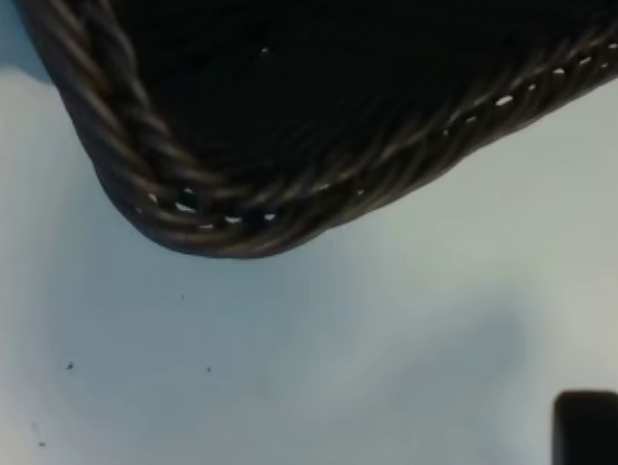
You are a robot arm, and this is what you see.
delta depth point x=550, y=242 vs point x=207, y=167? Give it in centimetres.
17.2
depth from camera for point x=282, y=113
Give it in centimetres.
24.3
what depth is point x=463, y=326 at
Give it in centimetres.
35.5
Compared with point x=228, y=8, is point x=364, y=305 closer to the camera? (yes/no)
no
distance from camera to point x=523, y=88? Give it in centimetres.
23.8
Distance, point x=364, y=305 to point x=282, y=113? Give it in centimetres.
10.3
